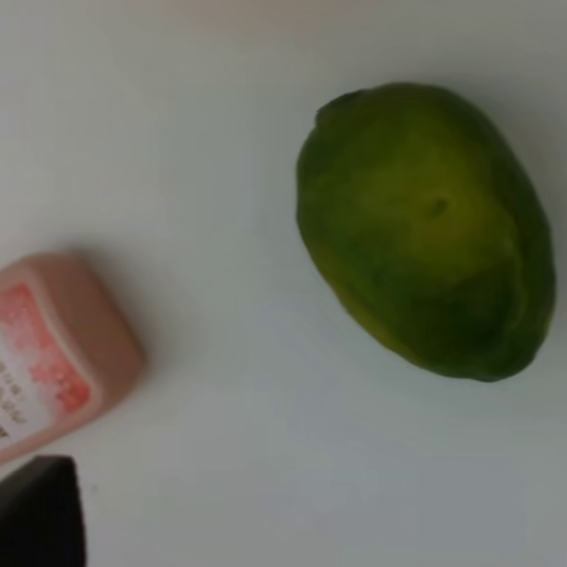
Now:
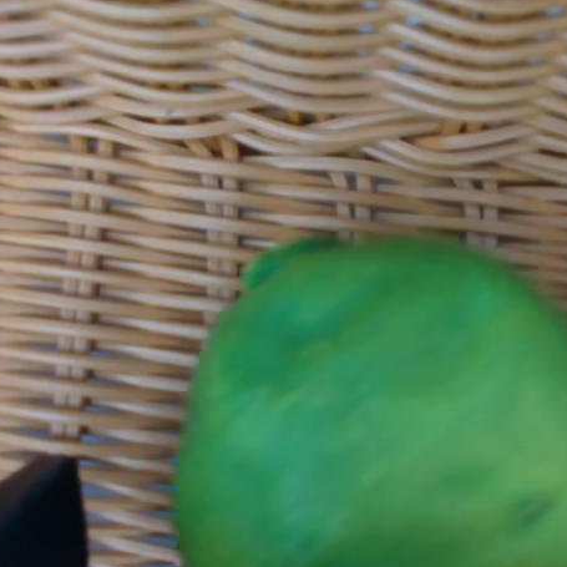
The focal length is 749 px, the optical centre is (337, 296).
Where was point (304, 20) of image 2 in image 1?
out of view
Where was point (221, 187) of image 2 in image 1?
out of view
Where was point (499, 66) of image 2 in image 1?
out of view
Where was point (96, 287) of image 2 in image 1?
out of view
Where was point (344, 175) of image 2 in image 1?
out of view
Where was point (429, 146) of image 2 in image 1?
out of view
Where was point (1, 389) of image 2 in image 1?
out of view
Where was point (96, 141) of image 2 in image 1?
out of view
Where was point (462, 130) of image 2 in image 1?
out of view
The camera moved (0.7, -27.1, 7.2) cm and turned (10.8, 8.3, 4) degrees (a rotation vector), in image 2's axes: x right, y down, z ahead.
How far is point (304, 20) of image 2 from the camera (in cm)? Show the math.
In image 1: out of view, so can't triangulate
Depth ≈ 11.2 cm
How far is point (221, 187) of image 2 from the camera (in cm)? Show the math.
In image 1: out of view, so can't triangulate
Depth ≈ 13.9 cm
